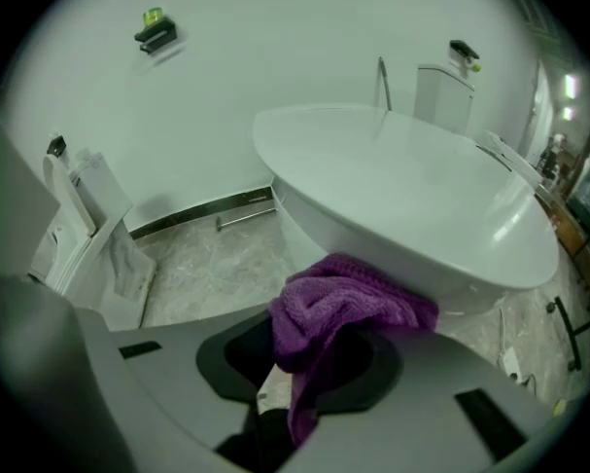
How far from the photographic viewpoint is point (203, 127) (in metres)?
0.577

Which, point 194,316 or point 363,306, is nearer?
point 363,306

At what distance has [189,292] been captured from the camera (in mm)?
576

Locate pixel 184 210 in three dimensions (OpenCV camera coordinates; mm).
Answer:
(-791, -179, 898)

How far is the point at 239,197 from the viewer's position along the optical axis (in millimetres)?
914

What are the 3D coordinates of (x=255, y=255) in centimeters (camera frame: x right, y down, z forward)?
(-18.6, 8.9, 67.3)

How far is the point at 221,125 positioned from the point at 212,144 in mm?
117

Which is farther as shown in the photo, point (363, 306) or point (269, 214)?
point (269, 214)

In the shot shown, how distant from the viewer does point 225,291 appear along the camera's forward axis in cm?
56.7

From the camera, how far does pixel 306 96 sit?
563 millimetres

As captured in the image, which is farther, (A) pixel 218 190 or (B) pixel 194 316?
(A) pixel 218 190

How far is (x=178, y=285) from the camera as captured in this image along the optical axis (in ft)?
1.990

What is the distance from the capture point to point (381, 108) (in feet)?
2.020

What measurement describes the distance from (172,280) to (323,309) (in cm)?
87.9

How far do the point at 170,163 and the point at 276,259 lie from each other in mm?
840

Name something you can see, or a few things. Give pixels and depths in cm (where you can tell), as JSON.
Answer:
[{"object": "purple cloth", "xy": [339, 304], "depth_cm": 7.8}, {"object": "bowl", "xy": [470, 294]}]

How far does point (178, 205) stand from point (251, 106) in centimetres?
79.8

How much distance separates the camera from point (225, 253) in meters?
0.706
